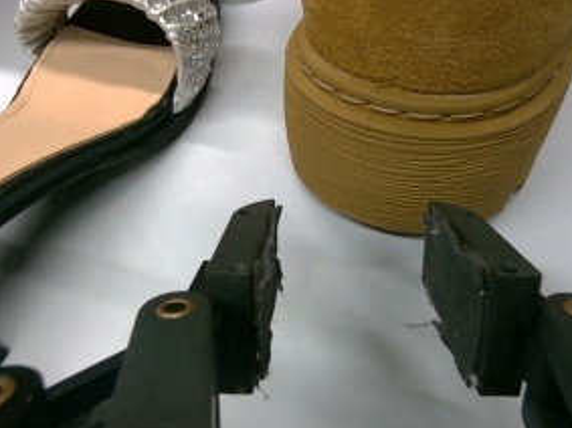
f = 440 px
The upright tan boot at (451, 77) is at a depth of 3.9 inches.
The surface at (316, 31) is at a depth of 4.6 inches.
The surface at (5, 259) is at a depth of 6.3 inches.
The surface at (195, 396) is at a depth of 2.1 inches.
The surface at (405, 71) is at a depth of 4.1 inches.
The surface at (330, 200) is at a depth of 5.6 inches.
